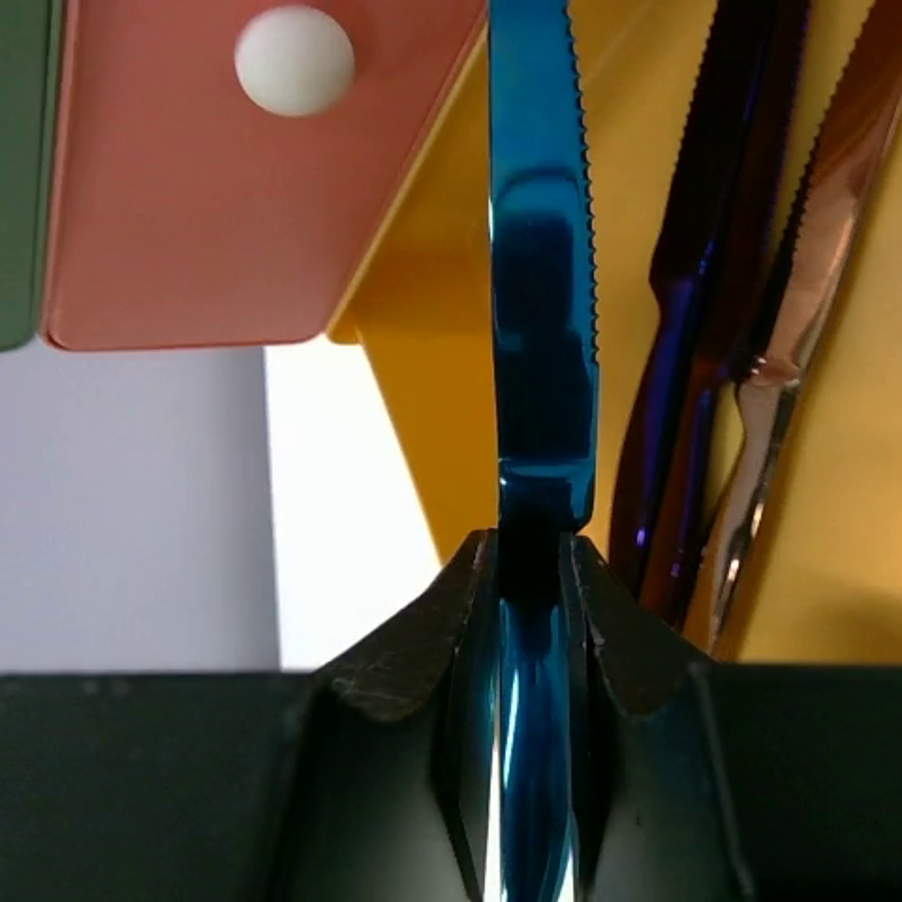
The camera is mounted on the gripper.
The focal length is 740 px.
Question: Suppose someone pokes the white knob so it slides right in the picture; does it go toward the centre or away from the centre of the frame?
A) away from the centre
B) toward the centre
Answer: B)

Question: Which way should the camera pan to push the white knob out of the frame as quickly as possible: right or left?
A) right
B) left
Answer: A)

